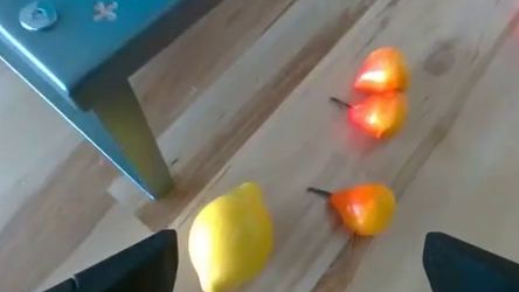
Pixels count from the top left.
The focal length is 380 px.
(1) Would pushing the orange-yellow pear-shaped toy fruit near <364, 203> to the left, as seen from the camera, move it toward the yellow lemon-shaped fruit near <232, 227>?
Solution: Yes.
(2) To keep a tool well away from the yellow lemon-shaped fruit near <232, 227>, on which side of the orange-yellow pear-shaped toy fruit near <364, 203> should it wait, right or left in the image?
Solution: Right.
